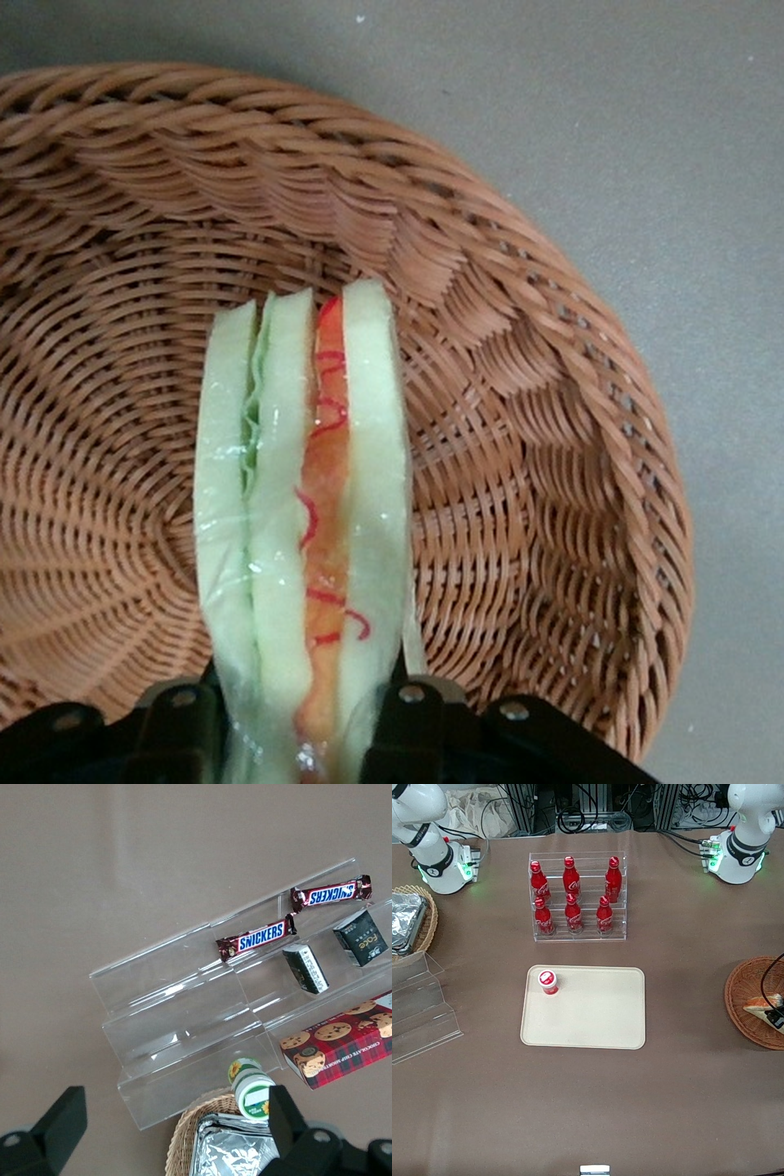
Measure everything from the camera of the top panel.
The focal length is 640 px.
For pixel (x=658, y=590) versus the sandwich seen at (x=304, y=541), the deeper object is pixel (x=658, y=590).
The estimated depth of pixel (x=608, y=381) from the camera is 15.5 cm.
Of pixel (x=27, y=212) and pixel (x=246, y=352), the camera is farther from pixel (x=27, y=212).
